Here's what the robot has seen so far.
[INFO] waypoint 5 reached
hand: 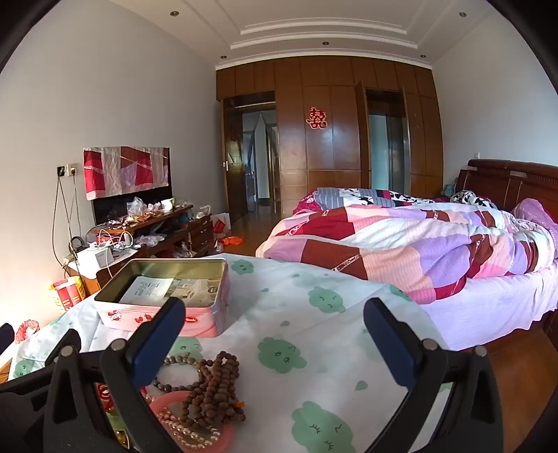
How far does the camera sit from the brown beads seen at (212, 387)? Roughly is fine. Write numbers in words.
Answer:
Fifteen centimetres
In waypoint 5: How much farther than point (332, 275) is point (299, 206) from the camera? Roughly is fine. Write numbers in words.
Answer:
One hundred seventeen centimetres
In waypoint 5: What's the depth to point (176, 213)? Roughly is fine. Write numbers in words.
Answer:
One hundred fifty-five centimetres
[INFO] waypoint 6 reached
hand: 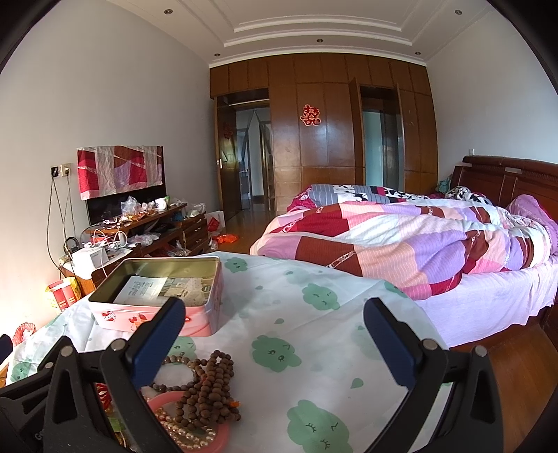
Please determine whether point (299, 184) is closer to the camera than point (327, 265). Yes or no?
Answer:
No
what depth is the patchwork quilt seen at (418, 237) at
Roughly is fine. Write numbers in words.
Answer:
Fifty-two centimetres
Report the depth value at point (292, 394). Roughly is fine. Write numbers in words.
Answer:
Sixteen centimetres
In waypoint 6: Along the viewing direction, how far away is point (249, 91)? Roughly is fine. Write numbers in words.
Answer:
Two hundred seventy-six centimetres
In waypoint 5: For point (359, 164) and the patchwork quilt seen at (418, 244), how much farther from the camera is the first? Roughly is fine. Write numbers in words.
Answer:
Two hundred twenty centimetres
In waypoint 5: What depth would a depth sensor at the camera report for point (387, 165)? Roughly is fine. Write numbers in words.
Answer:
Three hundred eighteen centimetres
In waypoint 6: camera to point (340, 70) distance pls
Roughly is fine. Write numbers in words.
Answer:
Two hundred thirty centimetres
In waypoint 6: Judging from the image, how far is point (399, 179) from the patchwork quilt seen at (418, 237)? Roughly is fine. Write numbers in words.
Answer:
Two hundred seventy-five centimetres
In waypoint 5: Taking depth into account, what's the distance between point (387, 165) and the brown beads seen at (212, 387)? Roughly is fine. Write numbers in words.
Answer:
Three hundred ninety-two centimetres
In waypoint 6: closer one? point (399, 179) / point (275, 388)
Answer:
Point (275, 388)
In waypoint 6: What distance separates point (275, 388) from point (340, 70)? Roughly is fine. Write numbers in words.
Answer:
Three hundred fifty centimetres
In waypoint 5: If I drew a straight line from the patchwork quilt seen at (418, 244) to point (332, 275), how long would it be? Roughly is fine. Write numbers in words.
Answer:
Thirty-six centimetres
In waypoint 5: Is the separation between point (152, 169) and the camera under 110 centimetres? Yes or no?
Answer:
No
